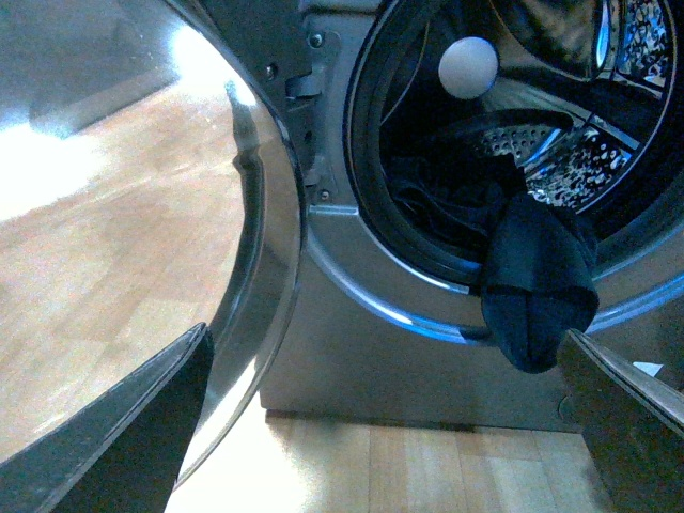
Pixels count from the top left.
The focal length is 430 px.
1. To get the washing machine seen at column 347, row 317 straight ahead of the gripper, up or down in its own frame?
down
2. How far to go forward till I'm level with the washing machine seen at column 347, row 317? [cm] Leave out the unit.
33.9
